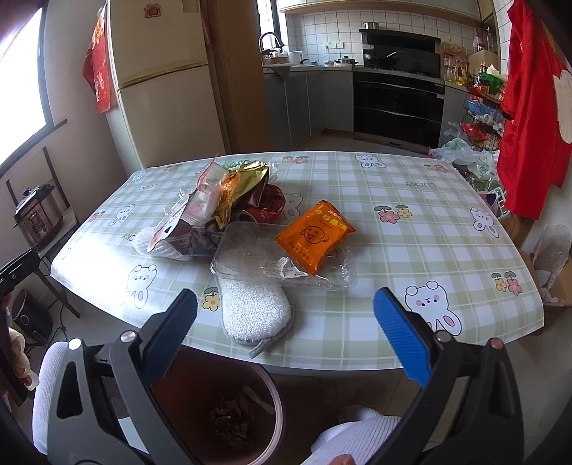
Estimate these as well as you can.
**From where the camera is, is the surface at (298, 211) the more distant one compared to the surface at (324, 106)? True or false?**
false

**From where the camera is, is the surface at (299, 103) the more distant one compared to the surface at (457, 237)? True or false?**
true

**From where the camera is, is the surface at (199, 56) the more distant one compared to the surface at (332, 56)? True or false?**
false

**Give me the depth of the surface at (241, 212).**
34.0 cm

**How far is the surface at (298, 211) to the surface at (324, 106)?**
206.4 cm

**Measure the surface at (457, 237) to the surface at (299, 103), straight line.**
171.6 cm

**Based on this photo, what's the distance between the surface at (241, 212) and the surface at (332, 56)?**
273.7 cm

